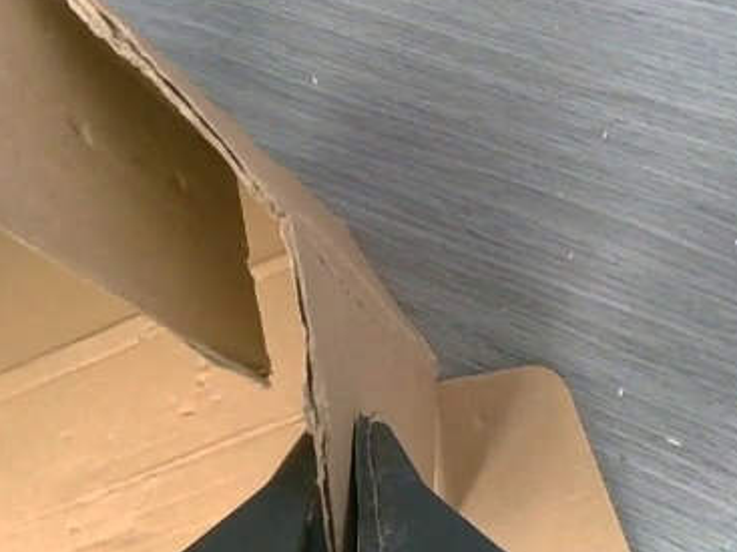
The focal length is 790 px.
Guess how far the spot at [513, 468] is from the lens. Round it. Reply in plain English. The spot at [513, 468] appears at a camera distance of 0.25 m.
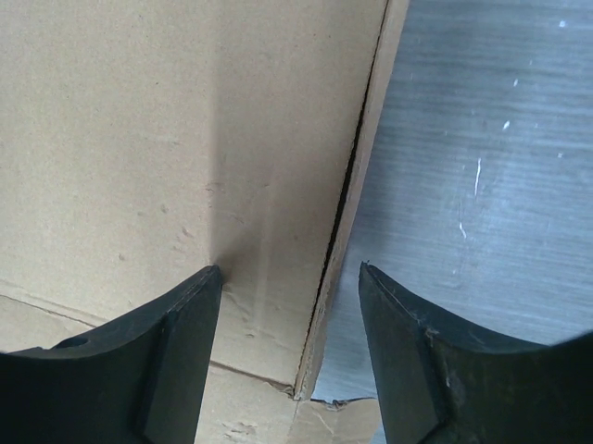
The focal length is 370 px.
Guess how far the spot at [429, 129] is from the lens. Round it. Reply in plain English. The spot at [429, 129] appears at a camera distance of 0.17 m.
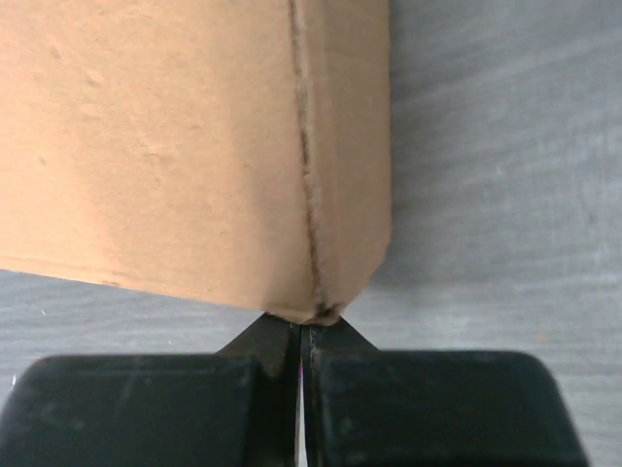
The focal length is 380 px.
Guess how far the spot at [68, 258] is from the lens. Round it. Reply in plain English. The spot at [68, 258] appears at a camera distance of 0.12 m.
